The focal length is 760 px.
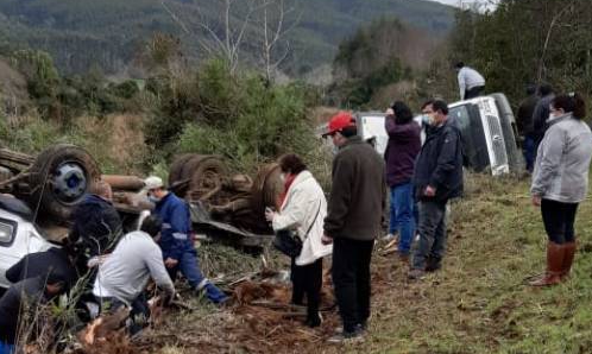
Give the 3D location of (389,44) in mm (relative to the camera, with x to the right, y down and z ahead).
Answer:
(6629, -9406, 53454)

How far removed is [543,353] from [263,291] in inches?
125

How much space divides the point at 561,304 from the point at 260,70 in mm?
10065

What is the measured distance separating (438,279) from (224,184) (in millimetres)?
3483

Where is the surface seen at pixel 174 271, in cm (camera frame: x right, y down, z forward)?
(-113, 88, 717)

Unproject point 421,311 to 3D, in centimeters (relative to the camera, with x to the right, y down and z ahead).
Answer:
(105, 113, 634)

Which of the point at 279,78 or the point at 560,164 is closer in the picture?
the point at 560,164

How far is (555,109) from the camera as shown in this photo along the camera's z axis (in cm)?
650

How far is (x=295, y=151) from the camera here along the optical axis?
1260 centimetres

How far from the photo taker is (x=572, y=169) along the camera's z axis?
242 inches

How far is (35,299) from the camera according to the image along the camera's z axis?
5749mm

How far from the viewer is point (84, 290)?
637cm

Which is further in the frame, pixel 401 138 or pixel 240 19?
pixel 240 19

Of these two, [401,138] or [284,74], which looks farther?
[284,74]

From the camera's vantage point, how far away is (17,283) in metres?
6.02

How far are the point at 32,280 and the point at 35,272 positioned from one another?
130 millimetres

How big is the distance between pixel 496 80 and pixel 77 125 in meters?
10.7

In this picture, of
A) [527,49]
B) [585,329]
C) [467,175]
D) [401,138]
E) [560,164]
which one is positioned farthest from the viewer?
[527,49]

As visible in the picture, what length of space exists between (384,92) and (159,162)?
2557 centimetres

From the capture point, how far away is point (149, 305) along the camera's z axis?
647 cm

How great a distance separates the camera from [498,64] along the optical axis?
734 inches

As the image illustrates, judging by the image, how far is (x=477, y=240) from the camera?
8.64 meters

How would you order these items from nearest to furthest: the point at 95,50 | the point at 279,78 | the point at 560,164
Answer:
the point at 560,164 < the point at 279,78 < the point at 95,50
